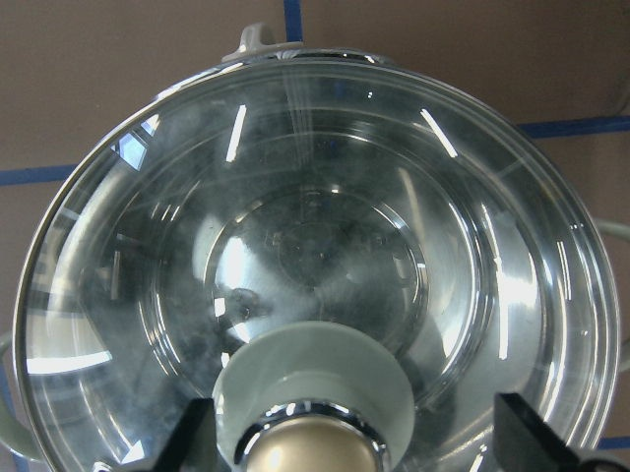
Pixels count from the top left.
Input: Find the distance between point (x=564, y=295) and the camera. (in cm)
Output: 18.6 centimeters
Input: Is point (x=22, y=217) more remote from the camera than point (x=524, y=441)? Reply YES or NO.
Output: YES
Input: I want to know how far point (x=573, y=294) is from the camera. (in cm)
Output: 18.3 centimeters
